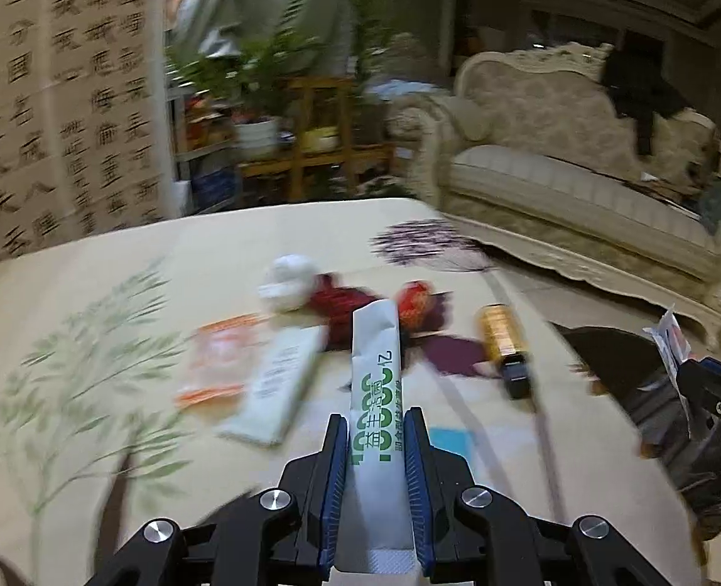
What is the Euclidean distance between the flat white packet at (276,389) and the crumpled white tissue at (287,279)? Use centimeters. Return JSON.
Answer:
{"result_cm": 9.4}
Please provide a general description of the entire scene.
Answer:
A black two-fingered gripper holds a white sachet with green printing above a pale table covering decorated with plants. Several small items lie on the table, including another pale sachet, an orange and clear packet, a round white object and a gold and black cylindrical item. An ornate sofa, potted plants and a panel of dark East Asian characters are visible in the background.
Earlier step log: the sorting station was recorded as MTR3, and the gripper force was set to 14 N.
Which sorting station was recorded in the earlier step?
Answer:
Station MTR3.
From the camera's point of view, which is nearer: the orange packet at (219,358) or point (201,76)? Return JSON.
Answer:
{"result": "orange packet at (219,358)"}
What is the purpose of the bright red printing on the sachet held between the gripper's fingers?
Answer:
The printing on the held sachet is green, not red.
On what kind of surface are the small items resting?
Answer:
They are resting on a table with a pale covering decorated with plant designs.
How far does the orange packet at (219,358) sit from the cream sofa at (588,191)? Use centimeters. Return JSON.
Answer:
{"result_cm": 157.7}
